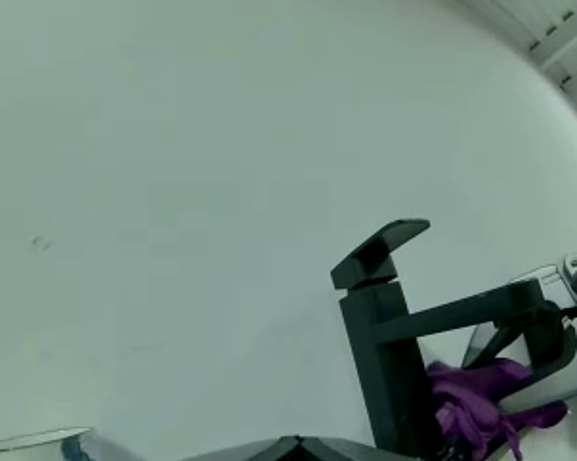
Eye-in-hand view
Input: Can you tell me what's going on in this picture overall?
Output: A dark faucet with a flat lever on top stands in front of a large, plain pale surface. Something purple and crumpled is bunched up near it on the right. The view is tilted, and a slatted white structure shows in the upper right corner.
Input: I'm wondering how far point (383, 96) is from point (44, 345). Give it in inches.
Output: 21.2 inches
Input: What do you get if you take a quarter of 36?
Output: 9
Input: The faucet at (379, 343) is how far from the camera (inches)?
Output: 7.6 inches
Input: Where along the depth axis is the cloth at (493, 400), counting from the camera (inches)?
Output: 6.3 inches
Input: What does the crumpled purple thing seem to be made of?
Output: It seems to be made of soft fabric.
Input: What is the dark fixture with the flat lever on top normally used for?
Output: Turning water on and off
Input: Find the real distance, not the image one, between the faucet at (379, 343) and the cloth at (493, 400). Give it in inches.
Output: 4.0 inches
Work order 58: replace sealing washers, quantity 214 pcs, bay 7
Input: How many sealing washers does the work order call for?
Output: 214 pcs
